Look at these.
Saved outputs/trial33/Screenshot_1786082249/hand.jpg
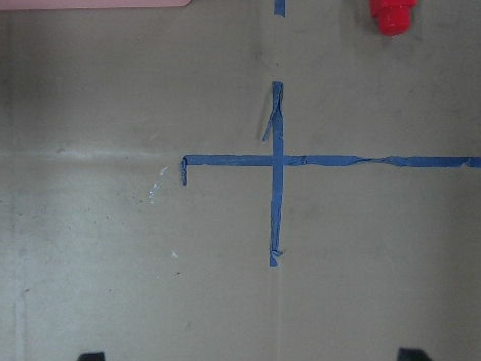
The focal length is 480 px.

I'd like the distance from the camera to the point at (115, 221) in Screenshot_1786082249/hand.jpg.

449 mm

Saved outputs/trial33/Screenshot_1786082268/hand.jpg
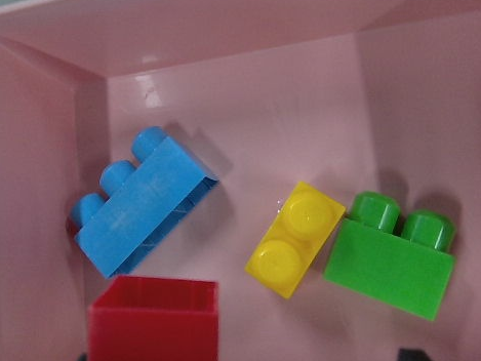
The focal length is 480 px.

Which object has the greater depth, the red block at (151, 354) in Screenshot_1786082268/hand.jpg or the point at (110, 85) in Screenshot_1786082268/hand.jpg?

the point at (110, 85) in Screenshot_1786082268/hand.jpg

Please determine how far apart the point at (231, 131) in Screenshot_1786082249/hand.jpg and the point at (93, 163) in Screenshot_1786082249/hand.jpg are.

134 mm

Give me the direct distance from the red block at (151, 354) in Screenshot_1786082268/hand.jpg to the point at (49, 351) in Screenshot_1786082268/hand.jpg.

209 mm

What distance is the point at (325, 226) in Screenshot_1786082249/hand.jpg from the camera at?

460 mm

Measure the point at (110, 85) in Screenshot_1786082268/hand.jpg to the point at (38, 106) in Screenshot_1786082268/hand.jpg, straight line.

57 mm

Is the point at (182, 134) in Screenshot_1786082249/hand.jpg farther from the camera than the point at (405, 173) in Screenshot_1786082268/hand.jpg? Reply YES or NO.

YES

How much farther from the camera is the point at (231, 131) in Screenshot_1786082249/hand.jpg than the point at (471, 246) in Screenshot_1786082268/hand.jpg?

157 mm

